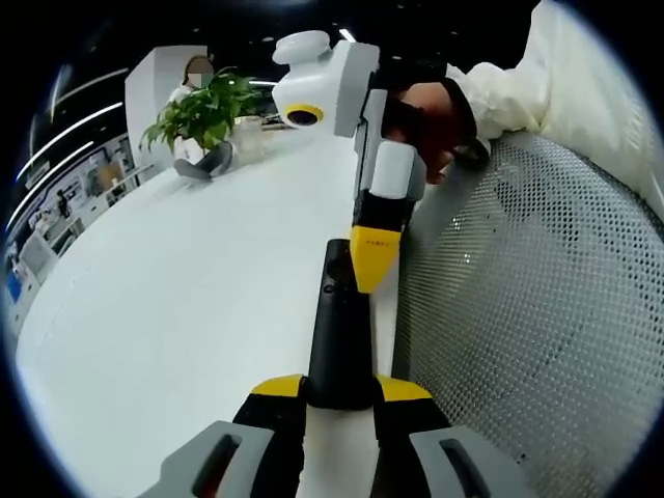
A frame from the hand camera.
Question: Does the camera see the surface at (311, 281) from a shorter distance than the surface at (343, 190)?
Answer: Yes

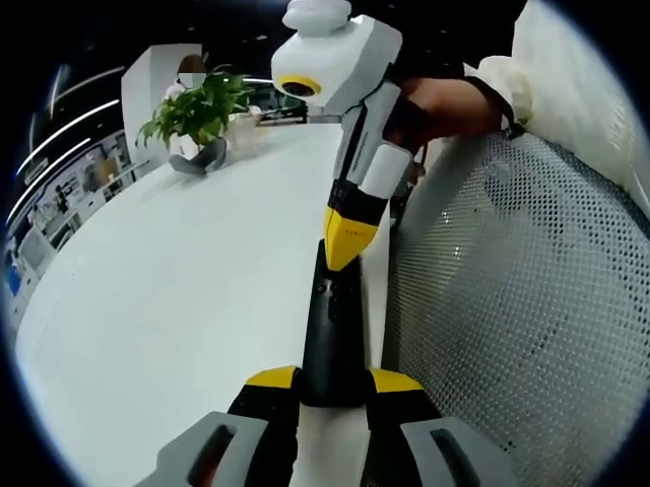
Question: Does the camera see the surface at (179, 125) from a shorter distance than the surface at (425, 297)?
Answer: No

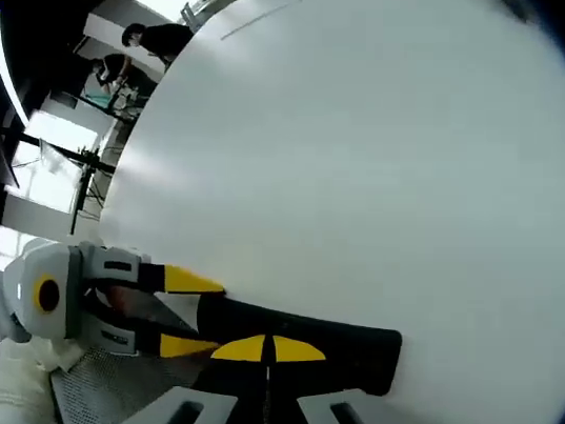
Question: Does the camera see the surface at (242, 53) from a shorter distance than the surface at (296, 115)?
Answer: No

